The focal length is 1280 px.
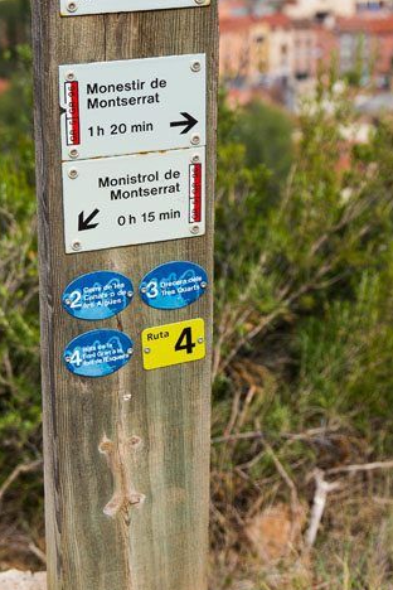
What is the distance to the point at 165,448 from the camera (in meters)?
1.95

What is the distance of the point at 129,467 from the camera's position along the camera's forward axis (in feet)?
6.35

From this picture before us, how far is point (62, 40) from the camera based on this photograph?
5.48ft

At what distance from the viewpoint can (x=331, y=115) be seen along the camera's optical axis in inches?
142

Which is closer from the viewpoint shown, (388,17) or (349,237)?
(349,237)

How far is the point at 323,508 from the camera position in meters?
2.80

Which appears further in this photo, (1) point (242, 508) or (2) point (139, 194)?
(1) point (242, 508)

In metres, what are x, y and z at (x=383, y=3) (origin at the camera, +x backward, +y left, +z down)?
(-42.23, -6.26, -9.77)

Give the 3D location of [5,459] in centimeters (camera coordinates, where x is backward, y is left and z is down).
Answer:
(-323, 48, 41)

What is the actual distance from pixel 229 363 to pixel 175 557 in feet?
4.00

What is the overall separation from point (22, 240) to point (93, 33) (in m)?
1.49

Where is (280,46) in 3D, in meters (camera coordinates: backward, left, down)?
(-35.12, -2.32, -6.89)

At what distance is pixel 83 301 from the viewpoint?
1.81 metres

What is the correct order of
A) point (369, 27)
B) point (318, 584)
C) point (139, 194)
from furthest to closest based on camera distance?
point (369, 27) > point (318, 584) > point (139, 194)

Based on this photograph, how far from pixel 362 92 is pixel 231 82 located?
67cm

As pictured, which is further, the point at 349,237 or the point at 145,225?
the point at 349,237

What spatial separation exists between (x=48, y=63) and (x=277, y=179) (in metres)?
3.85

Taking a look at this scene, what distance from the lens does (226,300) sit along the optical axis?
3155mm

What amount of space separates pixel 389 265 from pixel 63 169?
1.59m

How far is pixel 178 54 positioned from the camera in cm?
174

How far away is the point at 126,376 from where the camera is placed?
188 centimetres

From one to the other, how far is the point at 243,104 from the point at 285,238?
36.6 inches

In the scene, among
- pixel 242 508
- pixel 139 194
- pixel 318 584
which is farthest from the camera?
pixel 242 508
